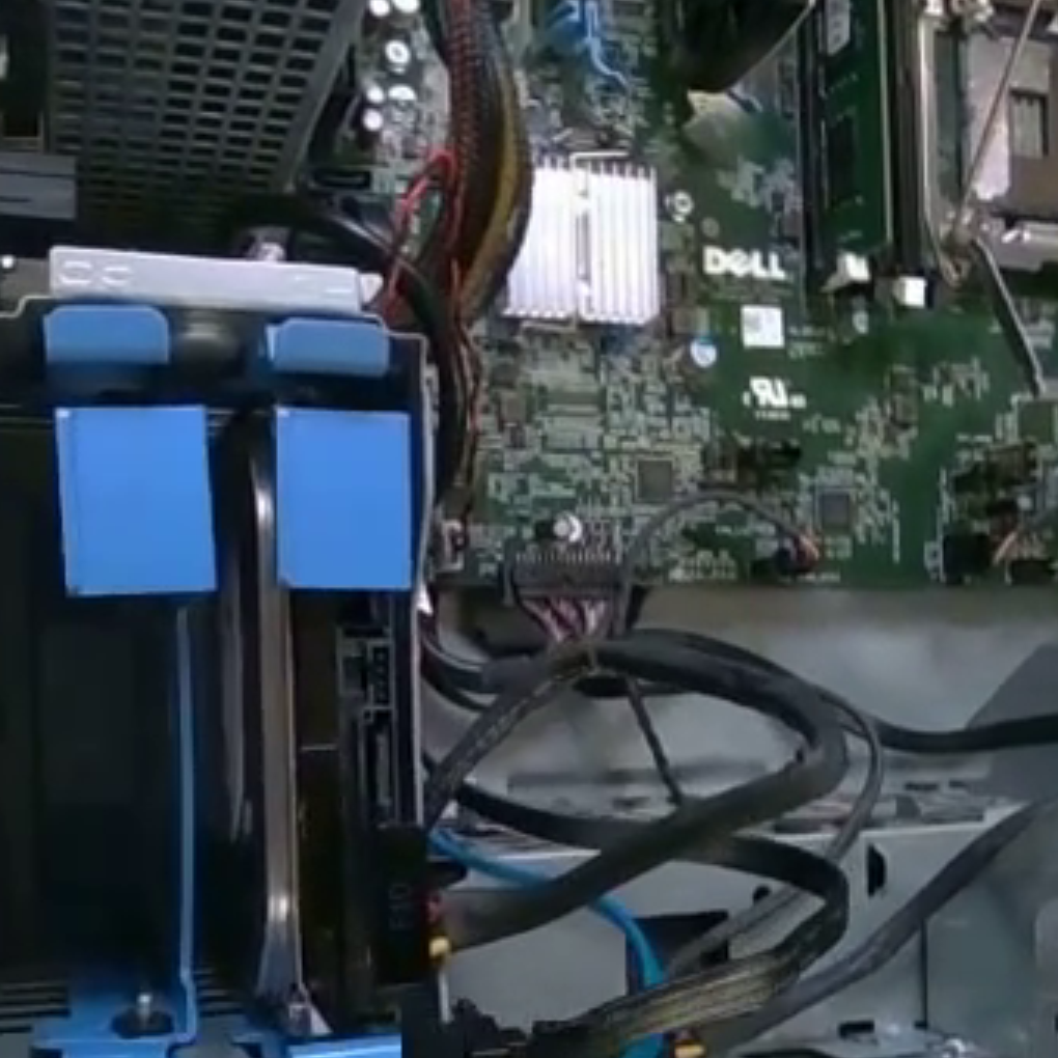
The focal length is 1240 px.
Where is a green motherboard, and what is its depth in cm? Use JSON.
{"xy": [882, 421], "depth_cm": 36.3}
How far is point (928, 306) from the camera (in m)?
0.35
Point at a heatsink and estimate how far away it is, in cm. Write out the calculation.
Location: (583, 266)
Opposite edges: (582, 321), (592, 159)
Size in the image = √((592 - 582)² + (321 - 159)²) = 162 px
Physical size ≈ 4.4 cm
Distance from the camera = focal length × physical size / size in the image = 1240 × 4.4 / 162 = 33.7 cm
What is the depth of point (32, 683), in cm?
30.4
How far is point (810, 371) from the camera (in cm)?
35.5
